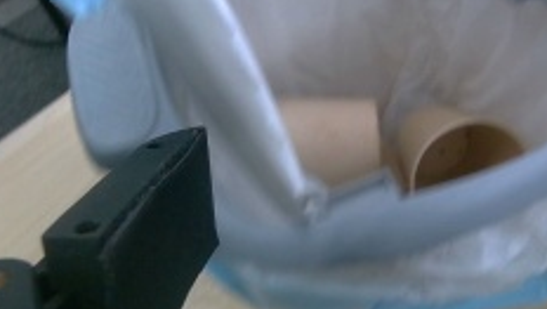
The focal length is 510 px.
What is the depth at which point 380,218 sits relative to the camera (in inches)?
5.89

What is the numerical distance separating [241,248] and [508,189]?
0.266ft

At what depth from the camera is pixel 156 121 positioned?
17.8 centimetres

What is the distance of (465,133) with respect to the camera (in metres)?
0.308

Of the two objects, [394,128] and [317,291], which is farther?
[394,128]

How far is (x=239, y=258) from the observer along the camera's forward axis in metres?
0.154

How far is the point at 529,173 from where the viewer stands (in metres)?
0.149

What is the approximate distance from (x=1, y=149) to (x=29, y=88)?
100.2cm

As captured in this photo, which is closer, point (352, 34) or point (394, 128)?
point (352, 34)

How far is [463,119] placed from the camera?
0.306 metres

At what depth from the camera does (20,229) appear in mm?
455

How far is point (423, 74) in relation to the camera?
12.97 inches

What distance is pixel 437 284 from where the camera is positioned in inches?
6.26

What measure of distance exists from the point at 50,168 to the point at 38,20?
4.027 feet

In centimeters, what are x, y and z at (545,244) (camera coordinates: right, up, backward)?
(9.2, -3.1, -16.4)

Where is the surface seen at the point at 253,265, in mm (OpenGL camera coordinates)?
(-5, -32, -154)

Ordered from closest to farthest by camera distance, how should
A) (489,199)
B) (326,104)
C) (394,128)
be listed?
(489,199) → (326,104) → (394,128)

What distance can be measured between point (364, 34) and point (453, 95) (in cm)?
7.2

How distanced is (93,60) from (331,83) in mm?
184

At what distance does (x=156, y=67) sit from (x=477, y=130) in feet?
0.664

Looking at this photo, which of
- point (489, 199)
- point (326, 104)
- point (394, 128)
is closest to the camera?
point (489, 199)

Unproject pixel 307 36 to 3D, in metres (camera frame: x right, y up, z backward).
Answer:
(0.022, 0.074, -0.317)

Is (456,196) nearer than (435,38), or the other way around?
(456,196)
